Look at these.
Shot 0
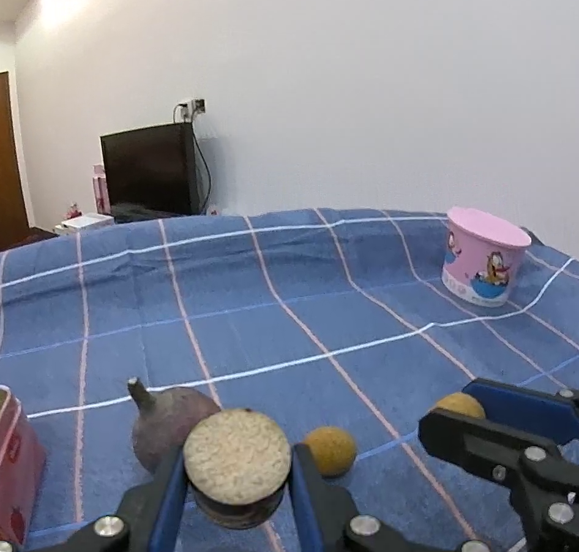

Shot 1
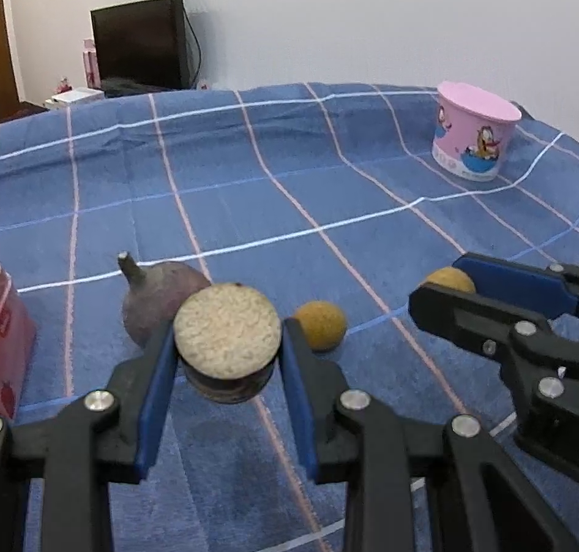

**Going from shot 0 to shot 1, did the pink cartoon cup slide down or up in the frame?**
up

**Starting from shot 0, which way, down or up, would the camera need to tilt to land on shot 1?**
down

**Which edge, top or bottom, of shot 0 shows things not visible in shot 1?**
top

